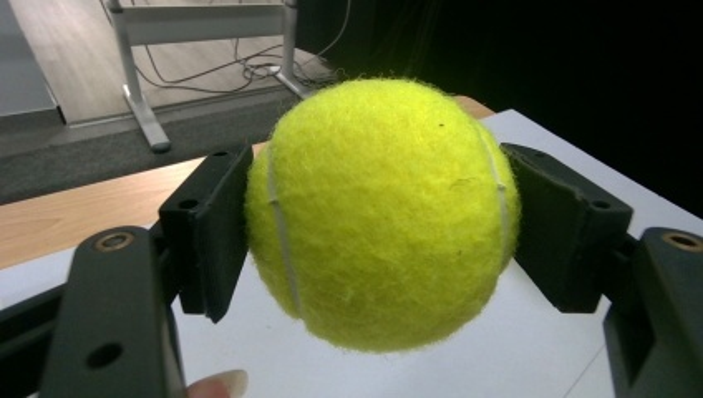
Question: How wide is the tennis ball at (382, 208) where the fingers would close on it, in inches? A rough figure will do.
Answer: 3

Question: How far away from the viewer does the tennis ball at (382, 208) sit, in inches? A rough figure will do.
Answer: 3

